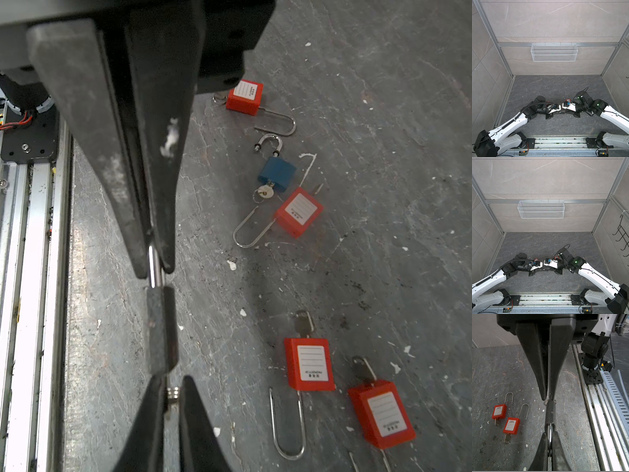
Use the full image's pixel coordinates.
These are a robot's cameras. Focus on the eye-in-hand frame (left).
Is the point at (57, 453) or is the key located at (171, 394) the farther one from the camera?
The point at (57, 453) is farther.
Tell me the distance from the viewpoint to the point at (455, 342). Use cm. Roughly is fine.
Looks like 36 centimetres.
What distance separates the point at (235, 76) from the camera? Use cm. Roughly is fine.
It's roughly 12 centimetres from the lens.
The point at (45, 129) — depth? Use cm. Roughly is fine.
I'd say 31 centimetres.
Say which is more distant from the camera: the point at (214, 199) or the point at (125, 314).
Looks like the point at (214, 199).
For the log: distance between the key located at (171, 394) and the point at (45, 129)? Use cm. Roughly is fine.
They're about 38 centimetres apart.
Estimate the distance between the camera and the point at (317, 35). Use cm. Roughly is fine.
Depth: 49 centimetres.
